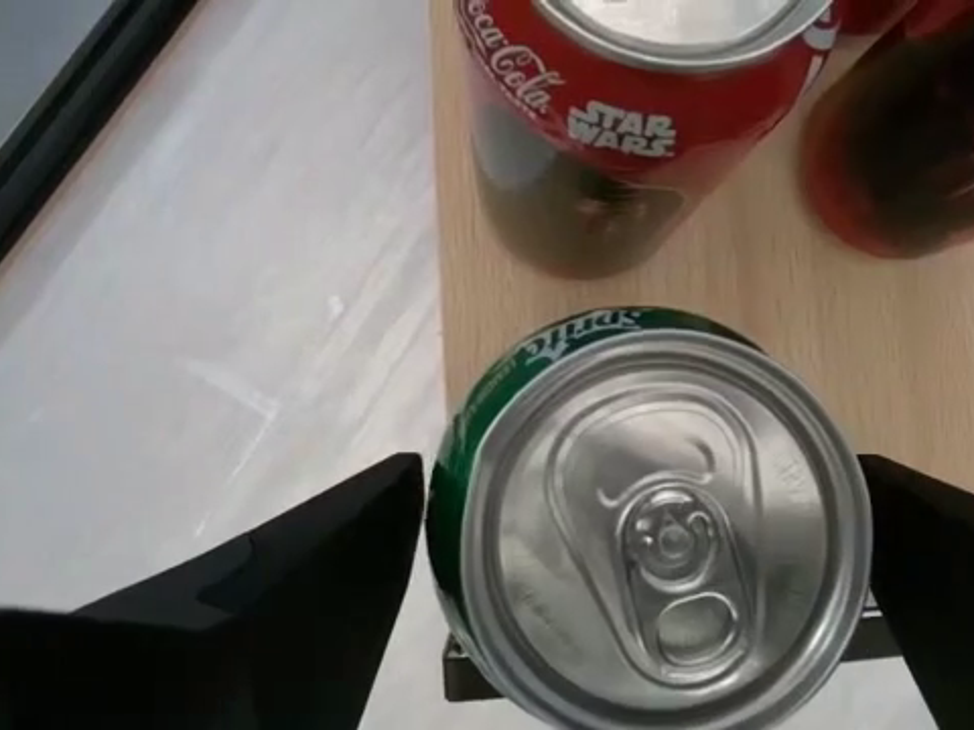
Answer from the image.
If this photo were cropped to just its left half, would most of the green canned beverage at (648, 528) survive the crop?
(a) no (b) yes
a
With x growing to the right, is centre_x minus the can lid at (670, 33)'s x greater than zero?
(a) yes (b) no
b
